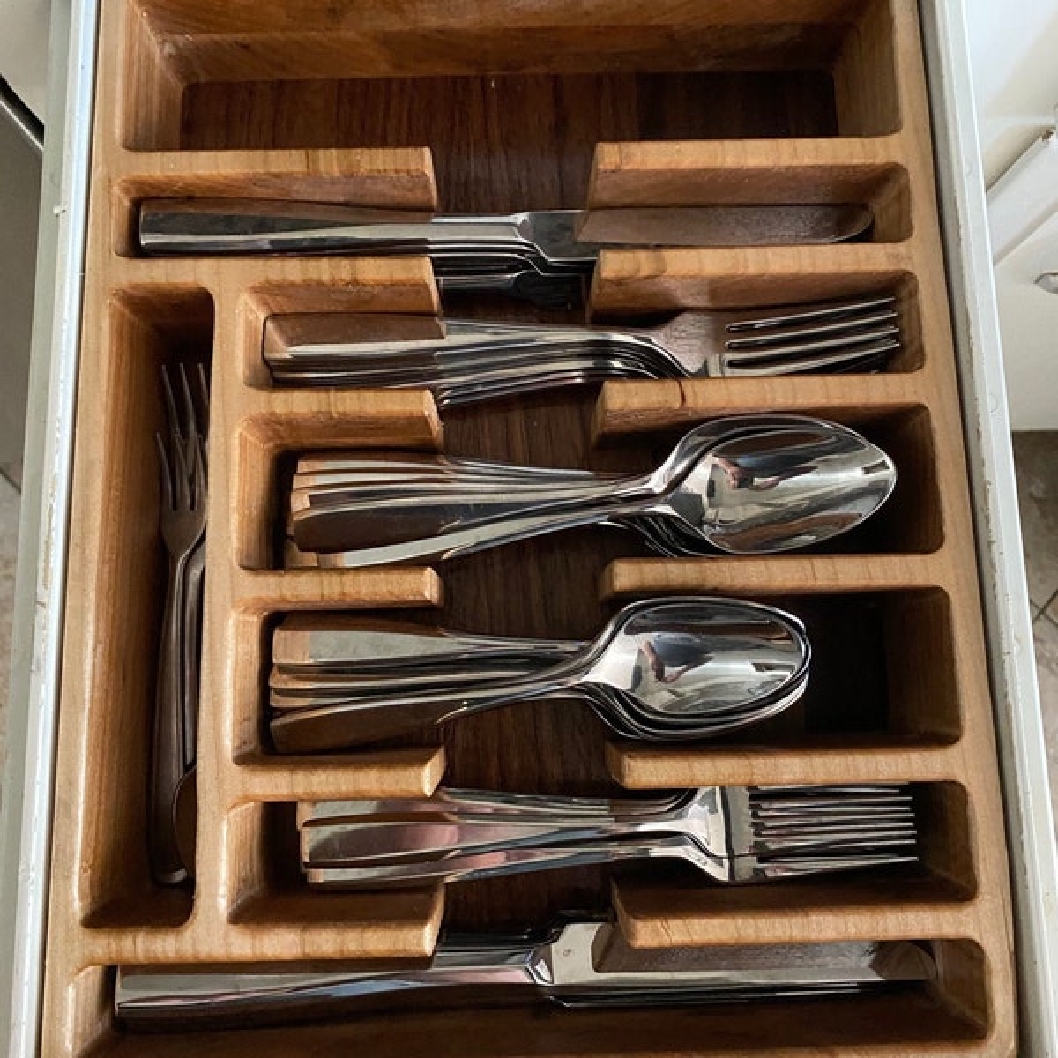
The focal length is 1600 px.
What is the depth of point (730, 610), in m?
0.468
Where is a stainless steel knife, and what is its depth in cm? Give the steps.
Position in the image: (517, 977)
Opposite edges: (115, 998), (933, 963)
Span in the image = sqrt((933 - 115)**2 + (998 - 963)**2) = 819 px
Actual span ~ 23.6 cm
Distance from the camera = focal length * actual span / span in the image = 1600 * 23.6 / 819 = 46.1 cm
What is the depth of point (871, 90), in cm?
49.8
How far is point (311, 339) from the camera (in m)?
0.492
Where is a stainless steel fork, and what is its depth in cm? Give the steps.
Position in the image: (598, 350)
Opposite edges: (270, 365), (894, 334)
Span in the image = sqrt((894 - 270)**2 + (365 - 334)**2) = 625 px
Actual span ~ 19.3 cm
Distance from the camera = focal length * actual span / span in the image = 1600 * 19.3 / 625 = 49.4 cm
